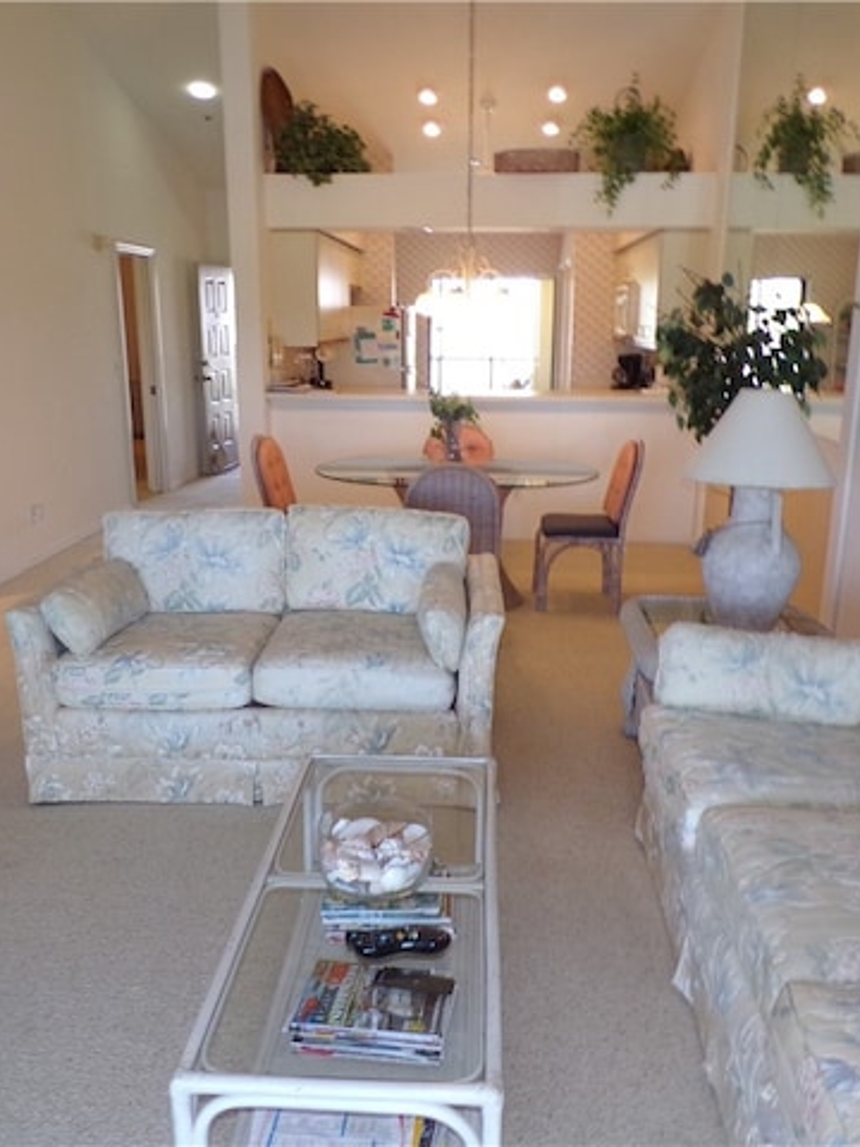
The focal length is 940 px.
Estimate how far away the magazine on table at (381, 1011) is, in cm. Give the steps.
Opposite edges: (297, 1003), (448, 1020)
Actual span across the line of sight ≈ 25.0 cm
Span in the image = √((448 − 297)² + (1020 − 1003)²) = 152 px
Depth = focal length × actual span / span in the image = 940 × 25.0 / 152 = 154.6 cm
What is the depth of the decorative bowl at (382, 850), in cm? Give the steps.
Opposite edges: (317, 853), (433, 852)
Actual span across the line of sight ≈ 22.0 cm
Span in the image = √((433 − 317)² + (853 − 852)²) = 116 px
Depth = focal length × actual span / span in the image = 940 × 22.0 / 116 = 178.3 cm
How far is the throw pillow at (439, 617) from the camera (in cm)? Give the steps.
Opposite edges: (459, 564), (443, 670)
Actual span across the line of sight ≈ 31.6 cm
Span in the image = √((459 − 443)² + (670 − 564)²) = 107 px
Depth = focal length × actual span / span in the image = 940 × 31.6 / 107 = 277.6 cm
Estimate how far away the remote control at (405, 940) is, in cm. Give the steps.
Opposite edges: (346, 945), (453, 938)
Actual span across the line of sight ≈ 19.5 cm
Span in the image = √((453 − 346)² + (945 − 938)²) = 107 px
Depth = focal length × actual span / span in the image = 940 × 19.5 / 107 = 171.3 cm
